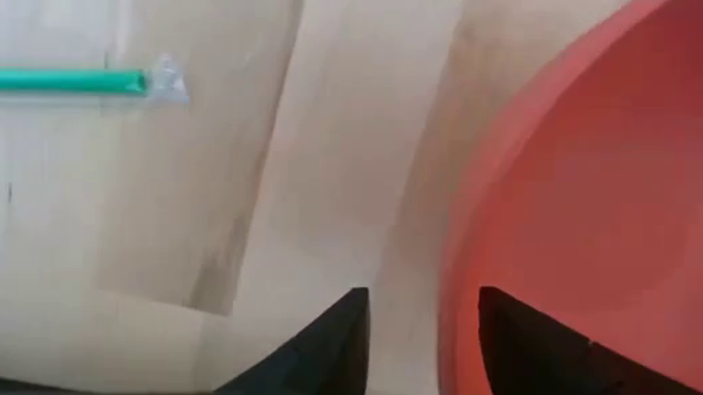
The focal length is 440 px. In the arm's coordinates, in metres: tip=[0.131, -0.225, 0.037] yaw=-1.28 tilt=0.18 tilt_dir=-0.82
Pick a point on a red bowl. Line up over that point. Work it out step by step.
Red bowl: at (633, 210)
Where the gripper would land: (392, 250)
Error right in the picture ≈ 0.074 m
Error up in the picture ≈ 0.017 m
Picture right, in the arm's axes = (cos(yaw), sin(yaw)) = (cos(-1.28), sin(-1.28)) = (0.287, -0.958)
Picture up, in the arm's axes = (-sin(yaw), cos(yaw)) = (0.958, 0.287)
Move = error right × picture right + error up × picture up = 0.074 × (0.287, -0.958) + 0.017 × (0.958, 0.287) = (0.038, -0.066) m
New position = tip + move = (0.131, -0.225) + (0.038, -0.066) = (0.169, -0.291) m
Distance to move = √(0.038² + (-0.066)²) = 0.076 m
Lined up to begin with (within 0.02 m)? 0.076 ≥ 0.02, so no
